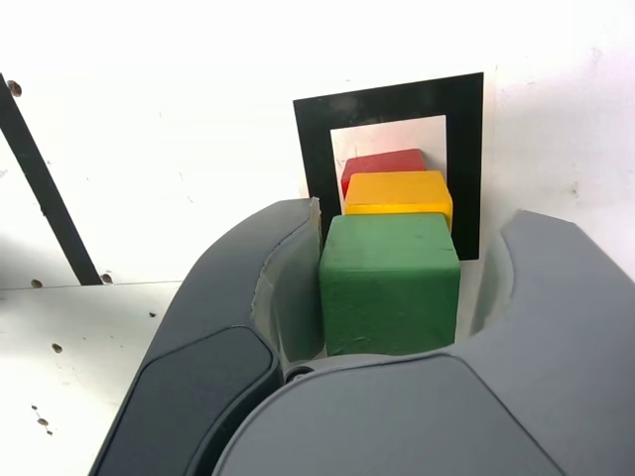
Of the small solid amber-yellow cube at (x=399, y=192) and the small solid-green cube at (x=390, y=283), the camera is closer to the small solid-green cube.
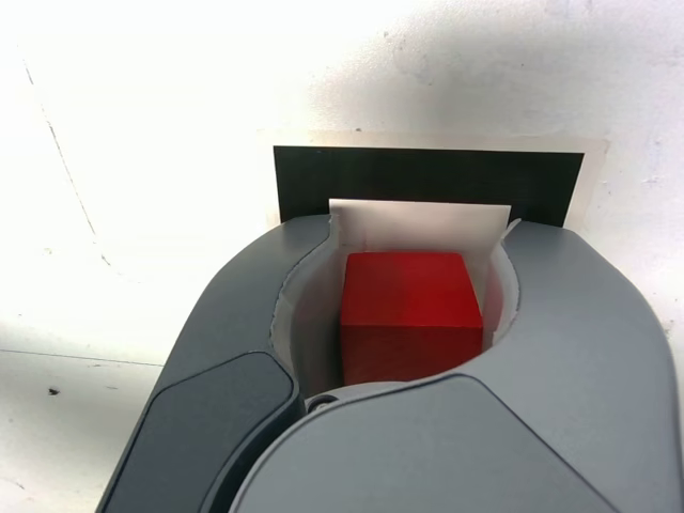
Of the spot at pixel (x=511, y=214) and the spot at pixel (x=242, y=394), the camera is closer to the spot at pixel (x=242, y=394).
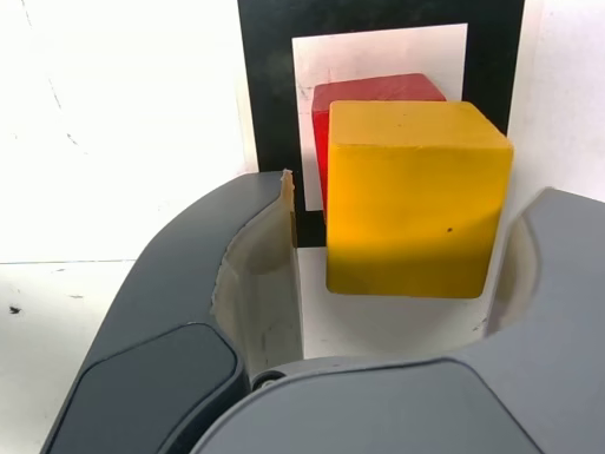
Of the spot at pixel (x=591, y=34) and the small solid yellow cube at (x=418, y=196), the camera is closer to the small solid yellow cube at (x=418, y=196).
